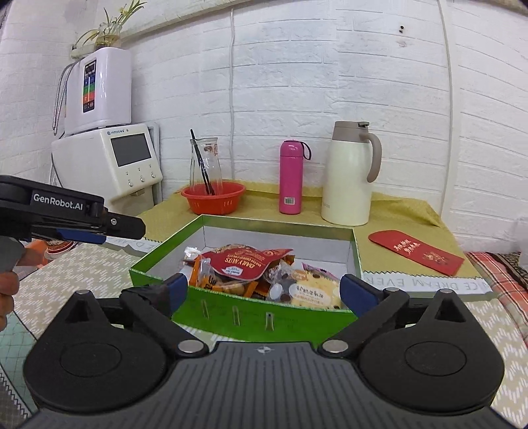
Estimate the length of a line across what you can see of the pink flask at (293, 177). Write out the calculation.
Real size: about 20.2 cm
Edges: (292, 215), (295, 140)
Size in the image = sqrt((295 - 292)^2 + (215 - 140)^2) = 75 px
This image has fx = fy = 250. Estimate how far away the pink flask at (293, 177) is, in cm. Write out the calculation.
Distance = focal length * real size / size in the image = 250 * 20.2 / 75 = 67.3 cm
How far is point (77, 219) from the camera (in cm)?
11.3
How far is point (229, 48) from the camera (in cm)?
63.8
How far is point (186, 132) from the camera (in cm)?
77.0
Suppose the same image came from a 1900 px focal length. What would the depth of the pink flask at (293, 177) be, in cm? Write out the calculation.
Distance = focal length * real size / size in the image = 1900 * 20.2 / 75 = 511.7 cm
